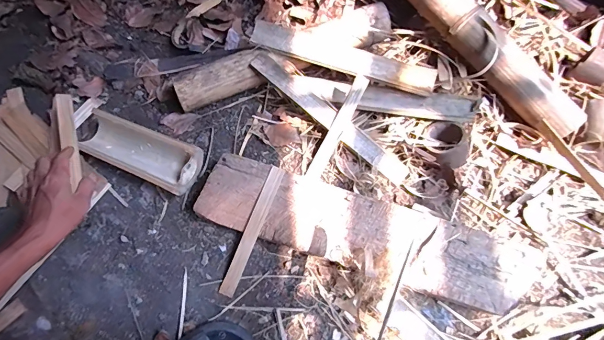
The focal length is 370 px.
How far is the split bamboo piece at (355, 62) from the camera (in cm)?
67.6
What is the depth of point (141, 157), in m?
0.648
